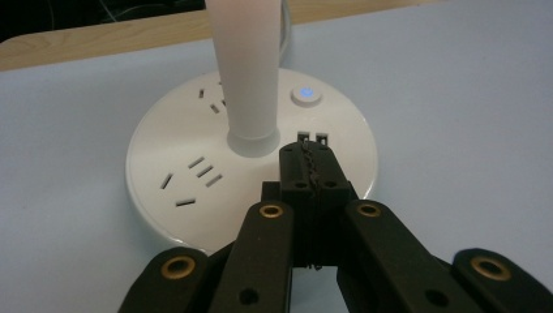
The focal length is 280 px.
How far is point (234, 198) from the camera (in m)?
0.113
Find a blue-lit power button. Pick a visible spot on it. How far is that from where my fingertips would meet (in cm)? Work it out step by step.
Where the fingertips would meet: pixel (300, 175), depth ≈ 11.4 cm
Blue-lit power button: pixel (305, 94), depth ≈ 14.7 cm
Ahead = object depth − fingertip depth = 14.7 − 11.4 = 3.3 cm
Right of the fingertips ≈ 0.6 cm
Down from the fingertips ≈ -4.0 cm
Total distance = √(ahead² + right² + down²) = √(3.3² + 0.6² + (-4.0)²) = 5.2 cm
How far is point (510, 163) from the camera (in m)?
0.163
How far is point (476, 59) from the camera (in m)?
0.227
